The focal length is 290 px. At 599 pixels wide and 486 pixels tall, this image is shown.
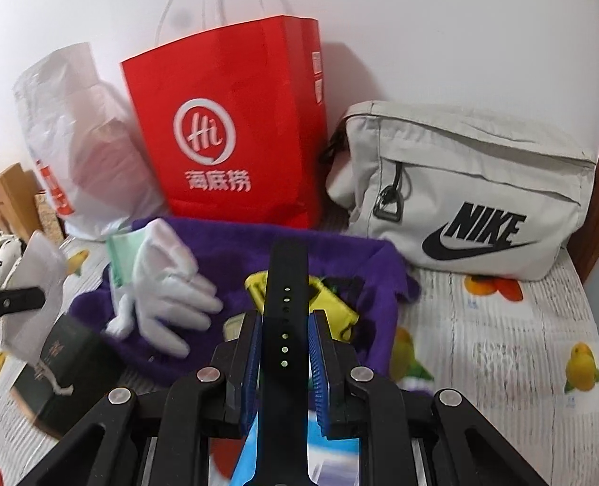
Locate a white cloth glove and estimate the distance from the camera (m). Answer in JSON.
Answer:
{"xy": [170, 287], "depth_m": 0.278}

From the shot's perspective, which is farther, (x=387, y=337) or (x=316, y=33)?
(x=316, y=33)

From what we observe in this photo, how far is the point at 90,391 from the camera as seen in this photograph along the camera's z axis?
7.80 inches

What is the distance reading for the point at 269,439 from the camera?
0.276ft

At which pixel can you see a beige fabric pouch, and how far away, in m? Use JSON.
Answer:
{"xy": [469, 188], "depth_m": 0.255}

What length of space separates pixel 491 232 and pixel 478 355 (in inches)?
5.01

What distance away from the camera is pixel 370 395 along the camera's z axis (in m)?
0.067

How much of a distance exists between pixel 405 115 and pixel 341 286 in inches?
7.12

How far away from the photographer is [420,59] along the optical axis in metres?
0.302

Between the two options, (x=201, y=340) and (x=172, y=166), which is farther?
(x=172, y=166)

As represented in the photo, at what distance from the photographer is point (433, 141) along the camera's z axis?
25.8 centimetres

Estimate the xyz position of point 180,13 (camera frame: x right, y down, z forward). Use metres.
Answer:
(-0.177, -0.353, 0.314)

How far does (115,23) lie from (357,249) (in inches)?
21.82

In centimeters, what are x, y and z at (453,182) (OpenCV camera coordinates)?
(15.5, -6.0, 25.9)

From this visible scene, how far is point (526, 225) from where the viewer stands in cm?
24.5

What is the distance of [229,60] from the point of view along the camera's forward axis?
248mm

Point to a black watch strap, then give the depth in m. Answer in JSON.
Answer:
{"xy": [284, 349], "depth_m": 0.112}

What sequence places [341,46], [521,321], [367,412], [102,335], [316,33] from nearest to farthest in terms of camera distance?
[367,412]
[102,335]
[521,321]
[316,33]
[341,46]

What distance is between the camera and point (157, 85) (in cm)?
28.2

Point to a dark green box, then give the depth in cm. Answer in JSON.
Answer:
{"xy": [61, 377], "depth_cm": 17.4}

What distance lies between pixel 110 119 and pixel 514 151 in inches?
21.36
